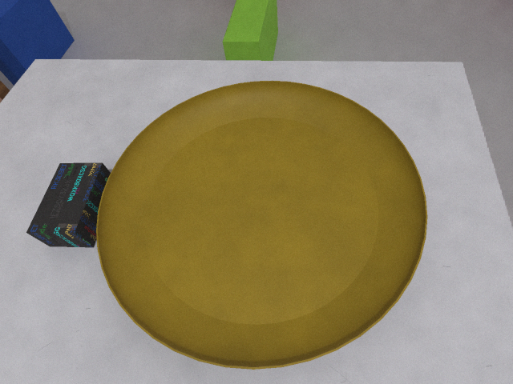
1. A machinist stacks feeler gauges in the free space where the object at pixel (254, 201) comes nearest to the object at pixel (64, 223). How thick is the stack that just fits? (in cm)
1.0 cm.
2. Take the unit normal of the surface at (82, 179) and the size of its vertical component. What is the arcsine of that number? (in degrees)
90°.
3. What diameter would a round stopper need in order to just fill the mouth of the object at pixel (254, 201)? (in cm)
27.4 cm.
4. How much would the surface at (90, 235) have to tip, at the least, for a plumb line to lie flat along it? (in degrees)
0°.
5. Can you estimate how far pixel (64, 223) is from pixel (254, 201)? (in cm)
16.4 cm.
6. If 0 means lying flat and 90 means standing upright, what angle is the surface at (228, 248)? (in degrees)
0°.
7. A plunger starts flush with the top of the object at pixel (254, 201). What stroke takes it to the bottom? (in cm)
2.5 cm.
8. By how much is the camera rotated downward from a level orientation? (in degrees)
57°.
